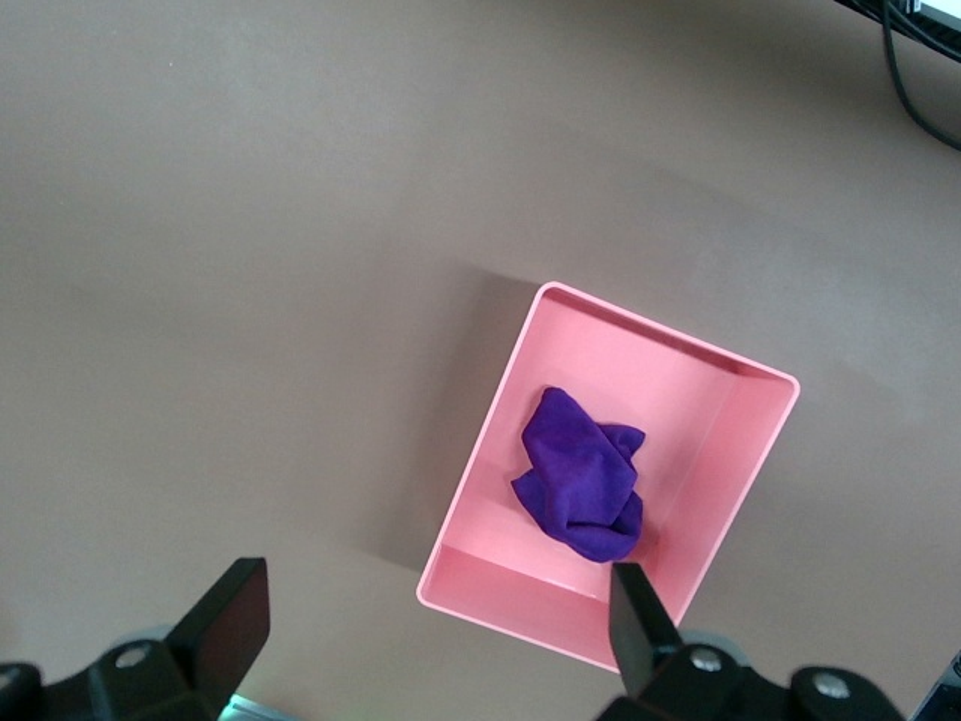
[request] How far past the fingertips, in the pointing direction, is the cloth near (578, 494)? Tell me briefly.
[reply] About 0.400 m.
[request] What left-right shift would put the TCP in line with the cloth? Tell me briefly.
[reply] My estimate is 0.108 m to the right.
